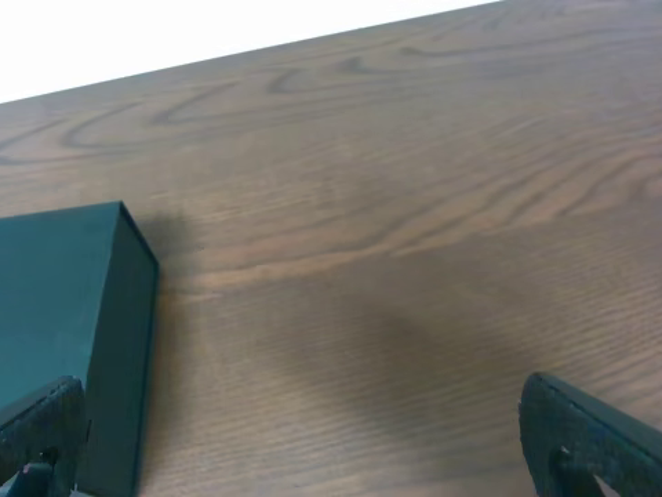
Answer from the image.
[INFO] the point at (646, 304) range from camera: 333 millimetres
[INFO] sensor-to-point at (65, 49) distance: 506 millimetres
[INFO] the point at (128, 22) distance from lens: 504 millimetres
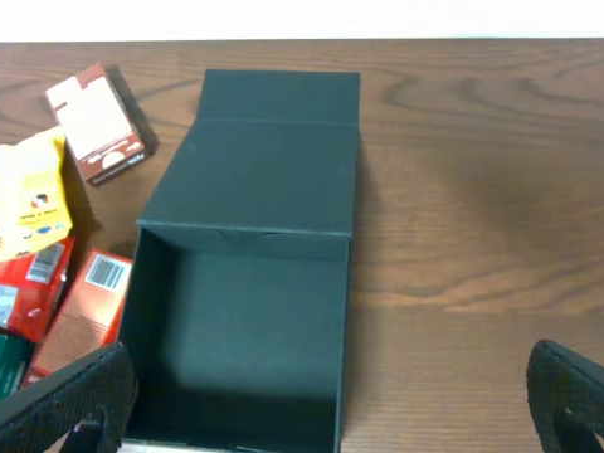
[INFO] the point at (35, 44) range from camera: 579 millimetres
[INFO] sensor-to-point at (220, 112) distance: 510 millimetres
[INFO] the point at (125, 35) distance from lens: 564 millimetres
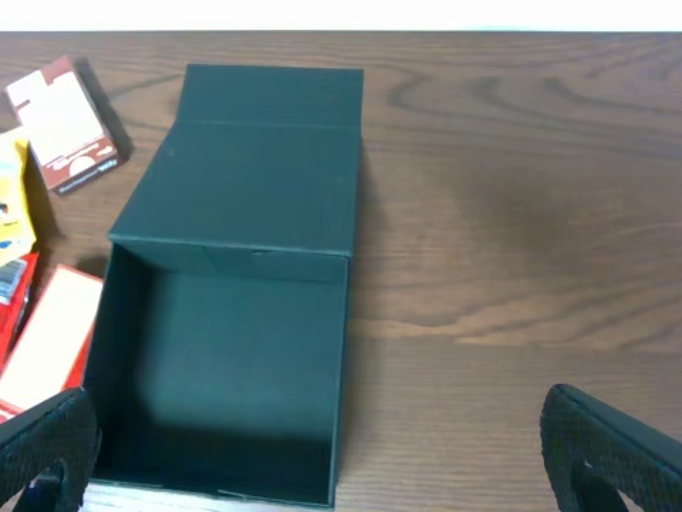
[INFO] the point at (644, 464) range from camera: 69 millimetres
[INFO] sensor-to-point at (157, 191) distance: 405 millimetres
[INFO] the point at (43, 162) distance from lens: 446 millimetres
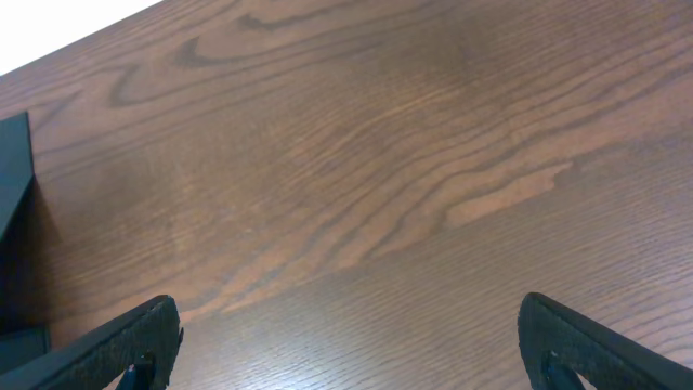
[INFO] the point at (535, 75) range from camera: 317 millimetres
[INFO] sensor-to-point at (690, 272) distance: 275 millimetres
[INFO] the point at (404, 182) distance from lens: 321 millimetres
